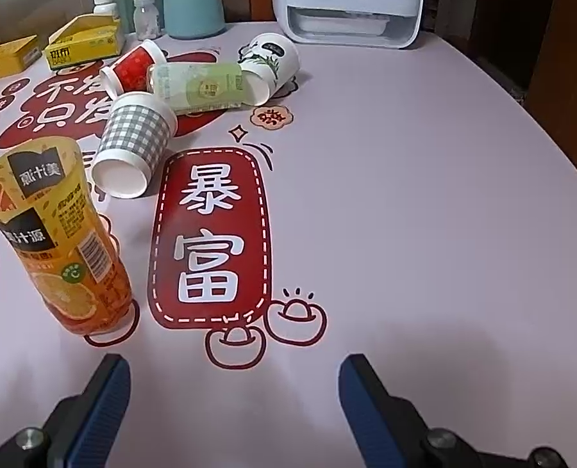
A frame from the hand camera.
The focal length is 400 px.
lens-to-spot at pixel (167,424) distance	20.7 centimetres
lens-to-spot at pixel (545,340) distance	26.1 centimetres
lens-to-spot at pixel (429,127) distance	45.7 centimetres
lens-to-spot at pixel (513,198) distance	37.9 centimetres
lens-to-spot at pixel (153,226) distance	31.7 centimetres
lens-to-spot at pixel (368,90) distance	51.4 centimetres
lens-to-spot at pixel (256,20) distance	75.0 centimetres
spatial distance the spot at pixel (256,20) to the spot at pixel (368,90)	38.9 centimetres
